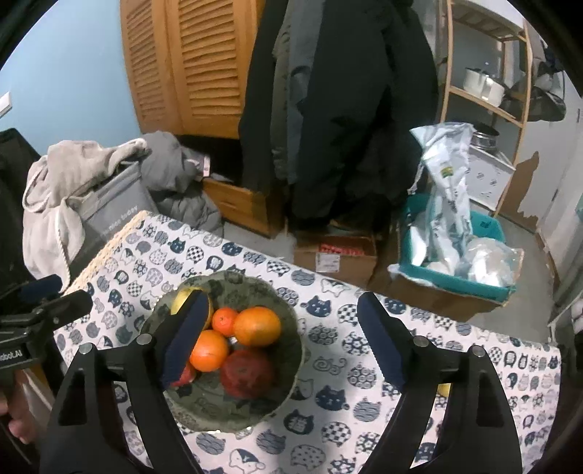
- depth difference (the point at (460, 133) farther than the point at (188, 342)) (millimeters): 271
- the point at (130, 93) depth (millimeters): 759
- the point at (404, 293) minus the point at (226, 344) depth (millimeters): 186
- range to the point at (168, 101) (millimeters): 690
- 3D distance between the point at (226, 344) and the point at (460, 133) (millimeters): 625
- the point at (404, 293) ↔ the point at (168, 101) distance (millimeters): 1015
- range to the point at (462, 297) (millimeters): 387
